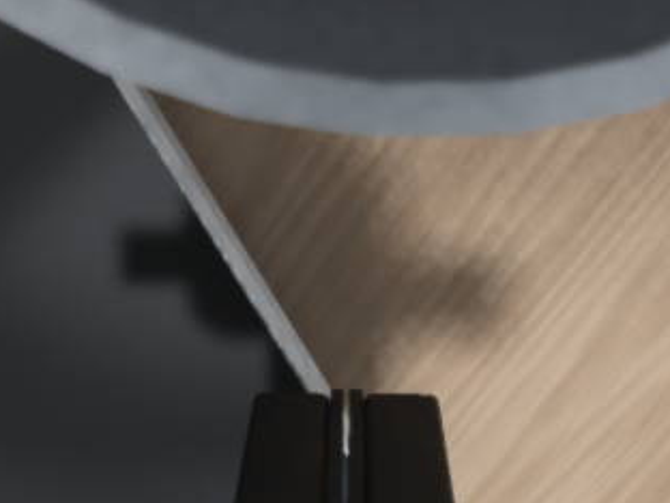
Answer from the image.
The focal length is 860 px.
Is the gap between the camera and the spot at (430, 312) smaller than 90 millimeters? no
Less than 230 millimeters from the camera: is that where the spot at (196, 207) is? yes
does the spot at (121, 465) sit further than 300 millimeters away from the lens no
depth of the spot at (357, 381)
[millimetres] Just the number. 165
Estimate depth: the spot at (452, 312). [millimetres] Just the number. 160
Report the point-to-point distance between the spot at (357, 381) and the spot at (430, 312). [millimetres] Just the number. 20
